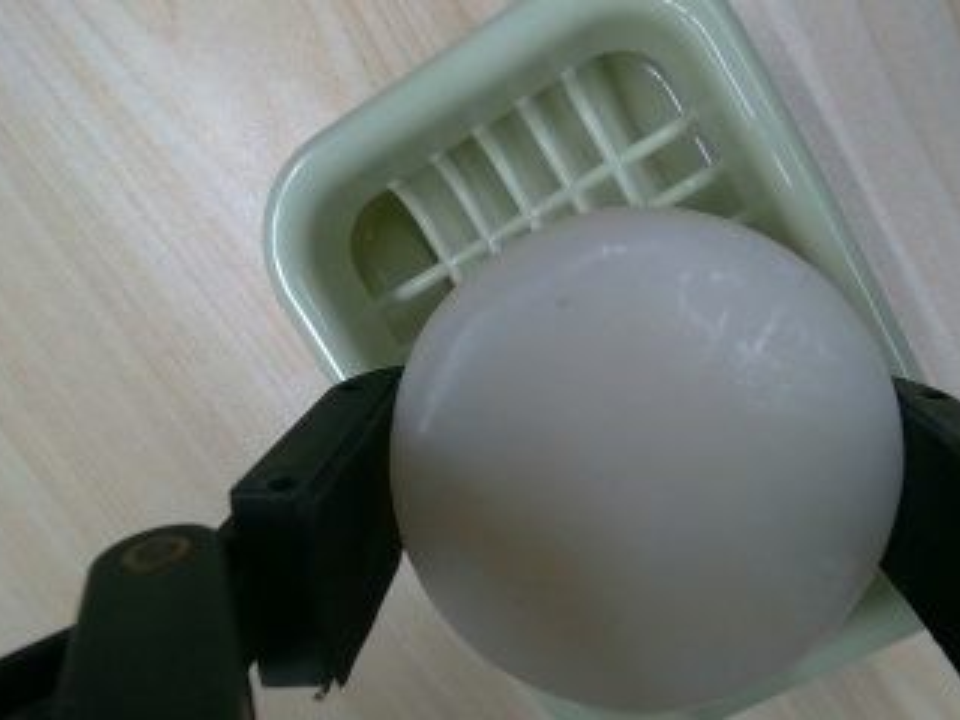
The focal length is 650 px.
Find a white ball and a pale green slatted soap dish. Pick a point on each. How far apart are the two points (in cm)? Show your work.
White ball: pixel (649, 436), depth ≈ 7.4 cm
Pale green slatted soap dish: pixel (601, 103), depth ≈ 11.6 cm
Difference across the image ≈ 5.4 cm
Depth difference = 11.6 − 7.4 = 4.2 cm
Distance = √(difference across the image² + depth difference²) = √(5.4² + 4.2²) = 6.8 cm
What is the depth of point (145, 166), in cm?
13.5
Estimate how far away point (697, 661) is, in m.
0.080
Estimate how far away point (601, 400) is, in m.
0.074
